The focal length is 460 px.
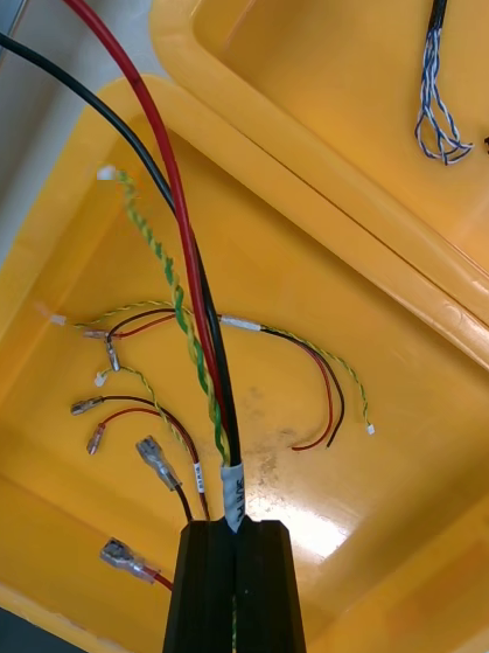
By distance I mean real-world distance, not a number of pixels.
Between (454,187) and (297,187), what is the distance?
0.351 feet

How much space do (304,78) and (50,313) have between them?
0.191 meters

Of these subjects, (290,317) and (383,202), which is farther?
(290,317)

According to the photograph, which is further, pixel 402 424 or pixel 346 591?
pixel 346 591

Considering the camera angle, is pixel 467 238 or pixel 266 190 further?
pixel 467 238

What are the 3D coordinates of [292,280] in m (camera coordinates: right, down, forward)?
(0.027, -0.026, 0.261)

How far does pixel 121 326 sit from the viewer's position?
27.5cm

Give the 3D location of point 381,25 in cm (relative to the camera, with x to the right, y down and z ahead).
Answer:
(6.5, -14.2, 21.2)

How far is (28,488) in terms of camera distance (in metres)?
0.329

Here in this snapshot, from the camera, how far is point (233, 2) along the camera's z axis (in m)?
0.194

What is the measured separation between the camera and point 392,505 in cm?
32.0

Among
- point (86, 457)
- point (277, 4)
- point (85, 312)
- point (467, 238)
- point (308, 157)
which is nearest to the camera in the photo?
point (308, 157)

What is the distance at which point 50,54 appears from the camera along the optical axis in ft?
0.738

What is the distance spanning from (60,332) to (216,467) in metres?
0.135

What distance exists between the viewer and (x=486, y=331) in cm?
20.1

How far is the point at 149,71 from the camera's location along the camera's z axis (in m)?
0.227

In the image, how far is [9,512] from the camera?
31.2 cm

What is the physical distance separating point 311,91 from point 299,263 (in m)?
0.088

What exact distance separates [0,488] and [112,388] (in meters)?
0.117

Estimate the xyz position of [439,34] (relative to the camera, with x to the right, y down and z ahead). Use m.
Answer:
(0.090, -0.135, 0.208)

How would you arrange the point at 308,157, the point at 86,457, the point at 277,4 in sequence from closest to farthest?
the point at 308,157 < the point at 277,4 < the point at 86,457

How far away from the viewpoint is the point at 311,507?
32.3 cm

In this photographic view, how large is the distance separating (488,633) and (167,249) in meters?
0.287
